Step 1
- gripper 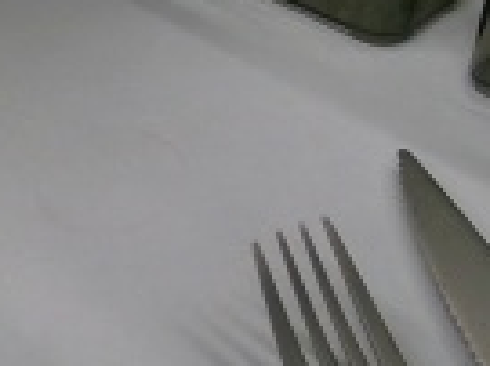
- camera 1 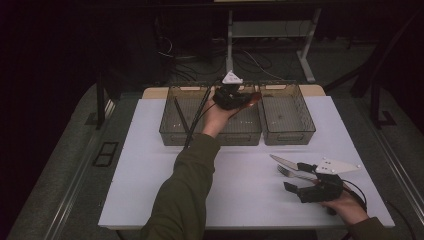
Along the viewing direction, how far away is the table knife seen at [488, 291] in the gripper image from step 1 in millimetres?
172 millimetres

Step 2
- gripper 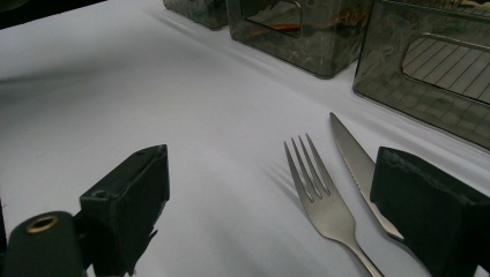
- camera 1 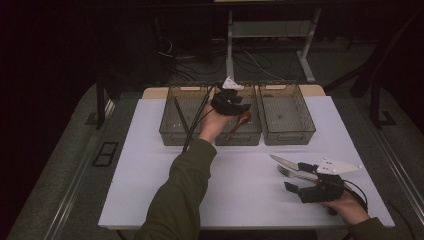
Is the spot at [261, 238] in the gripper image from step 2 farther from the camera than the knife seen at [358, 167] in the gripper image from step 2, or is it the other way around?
the knife seen at [358, 167] in the gripper image from step 2

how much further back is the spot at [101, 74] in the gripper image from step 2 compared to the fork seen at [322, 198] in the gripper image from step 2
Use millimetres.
142 millimetres

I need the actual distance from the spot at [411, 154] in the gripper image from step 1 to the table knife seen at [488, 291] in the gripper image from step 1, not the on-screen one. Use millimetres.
44 millimetres

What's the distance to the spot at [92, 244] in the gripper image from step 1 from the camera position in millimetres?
184 millimetres

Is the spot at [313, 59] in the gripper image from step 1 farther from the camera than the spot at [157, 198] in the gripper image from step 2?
yes

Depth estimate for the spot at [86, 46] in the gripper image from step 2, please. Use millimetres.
348 millimetres

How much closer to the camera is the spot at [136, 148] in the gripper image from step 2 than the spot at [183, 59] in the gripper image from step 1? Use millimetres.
43 millimetres

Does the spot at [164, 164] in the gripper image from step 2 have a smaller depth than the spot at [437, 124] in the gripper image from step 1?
yes

